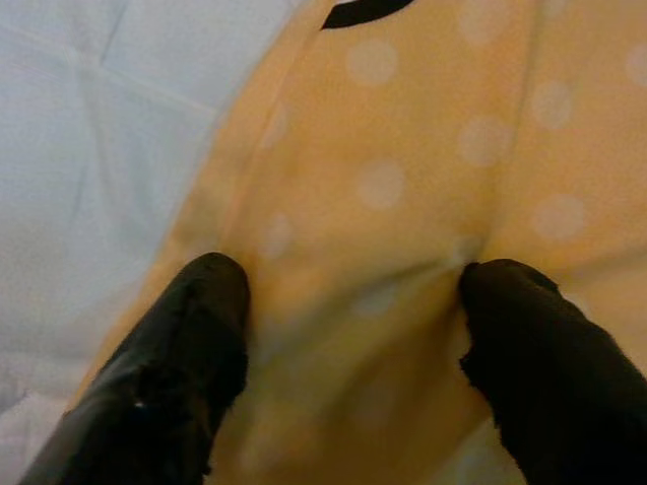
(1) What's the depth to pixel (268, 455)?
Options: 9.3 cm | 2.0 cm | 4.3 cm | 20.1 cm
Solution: 9.3 cm
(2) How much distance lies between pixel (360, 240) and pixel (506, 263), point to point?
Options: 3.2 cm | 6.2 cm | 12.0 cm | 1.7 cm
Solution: 3.2 cm
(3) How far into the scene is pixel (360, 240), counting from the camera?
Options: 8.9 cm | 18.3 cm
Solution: 8.9 cm
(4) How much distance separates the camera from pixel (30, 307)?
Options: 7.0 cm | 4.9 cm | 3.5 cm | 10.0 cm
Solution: 10.0 cm
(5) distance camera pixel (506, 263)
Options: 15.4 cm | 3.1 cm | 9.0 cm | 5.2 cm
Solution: 9.0 cm
